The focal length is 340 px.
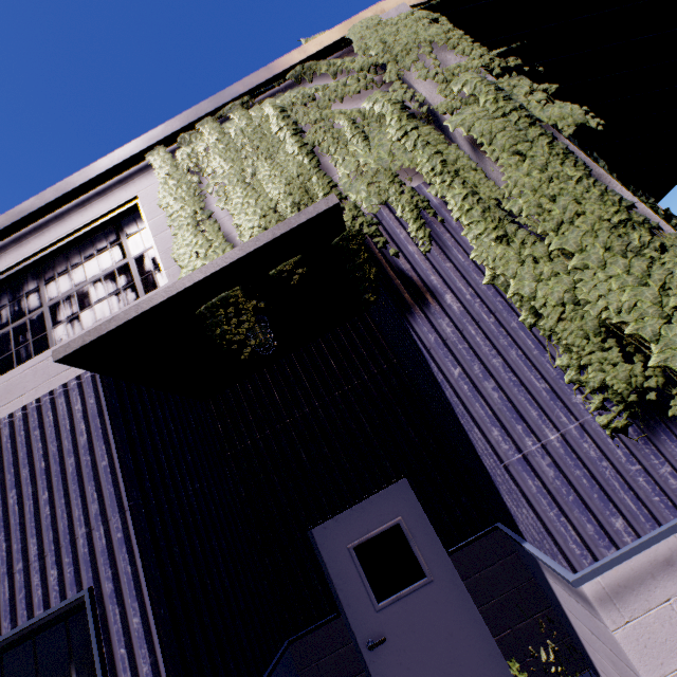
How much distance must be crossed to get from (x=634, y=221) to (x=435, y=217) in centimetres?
158

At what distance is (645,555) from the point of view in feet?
7.47

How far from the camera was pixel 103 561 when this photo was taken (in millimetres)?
2930

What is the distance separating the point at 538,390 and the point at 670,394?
83 centimetres

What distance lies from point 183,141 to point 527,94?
407 centimetres

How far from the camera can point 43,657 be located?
2.91 meters

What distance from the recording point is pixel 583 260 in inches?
107

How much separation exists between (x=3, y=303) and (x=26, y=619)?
3.62 meters

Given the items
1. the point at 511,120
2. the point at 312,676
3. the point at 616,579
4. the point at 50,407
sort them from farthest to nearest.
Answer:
1. the point at 312,676
2. the point at 50,407
3. the point at 511,120
4. the point at 616,579

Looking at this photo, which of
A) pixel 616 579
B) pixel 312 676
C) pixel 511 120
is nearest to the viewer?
pixel 616 579

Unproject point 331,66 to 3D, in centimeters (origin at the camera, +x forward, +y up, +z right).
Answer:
(436, 351, -9)

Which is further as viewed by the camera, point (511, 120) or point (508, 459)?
point (511, 120)

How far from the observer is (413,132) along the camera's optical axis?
364 cm

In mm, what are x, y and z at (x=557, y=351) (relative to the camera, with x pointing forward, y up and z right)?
(2799, -109, 1815)

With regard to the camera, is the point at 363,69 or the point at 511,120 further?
the point at 363,69

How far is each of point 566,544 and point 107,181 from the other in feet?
20.6

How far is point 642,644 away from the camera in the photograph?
2141 millimetres

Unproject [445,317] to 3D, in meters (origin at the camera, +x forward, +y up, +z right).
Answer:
(3.07, 0.19, 0.97)

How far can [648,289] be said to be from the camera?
8.20ft

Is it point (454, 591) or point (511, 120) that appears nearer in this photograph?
point (511, 120)

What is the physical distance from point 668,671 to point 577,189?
3420mm

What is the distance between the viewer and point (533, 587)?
391 cm

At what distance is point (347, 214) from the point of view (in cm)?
355
